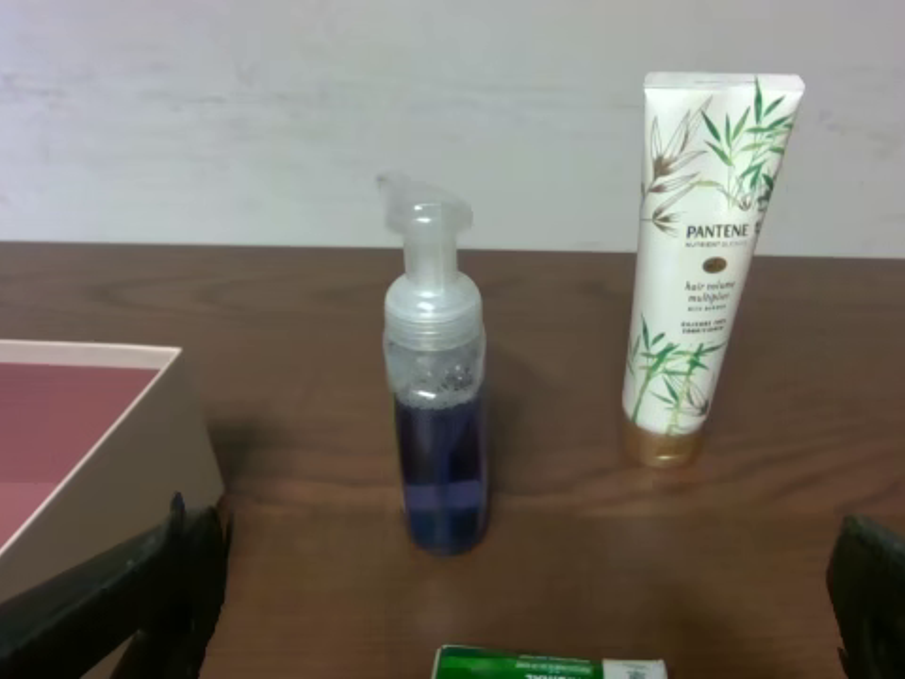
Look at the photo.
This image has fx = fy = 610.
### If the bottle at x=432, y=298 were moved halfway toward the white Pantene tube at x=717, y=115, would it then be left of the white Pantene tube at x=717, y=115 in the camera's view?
yes

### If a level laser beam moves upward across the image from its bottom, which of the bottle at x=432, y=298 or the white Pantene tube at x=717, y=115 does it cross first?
the bottle

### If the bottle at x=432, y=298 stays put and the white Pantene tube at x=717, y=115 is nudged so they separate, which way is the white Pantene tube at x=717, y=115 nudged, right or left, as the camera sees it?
right

